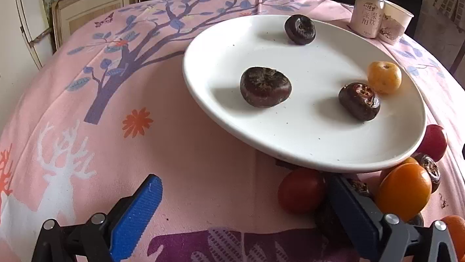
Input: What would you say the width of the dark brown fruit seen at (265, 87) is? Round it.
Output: 4 cm.
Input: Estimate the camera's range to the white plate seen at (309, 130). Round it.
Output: 16 cm.
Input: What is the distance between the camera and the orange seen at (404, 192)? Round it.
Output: 8 cm.
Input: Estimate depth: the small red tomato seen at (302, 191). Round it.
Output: 11 cm.
